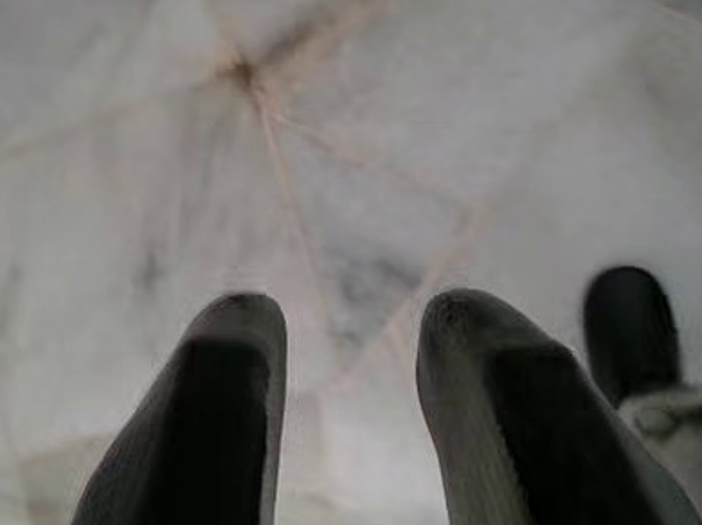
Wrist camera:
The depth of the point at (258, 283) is twenty-nine inches.
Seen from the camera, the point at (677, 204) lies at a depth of twenty-six inches.
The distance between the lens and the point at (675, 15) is twenty-six inches.
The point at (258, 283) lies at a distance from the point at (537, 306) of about ten inches.
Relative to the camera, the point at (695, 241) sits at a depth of twenty-five inches.
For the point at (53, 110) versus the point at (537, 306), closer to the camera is the point at (537, 306).
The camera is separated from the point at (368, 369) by twenty-eight inches.
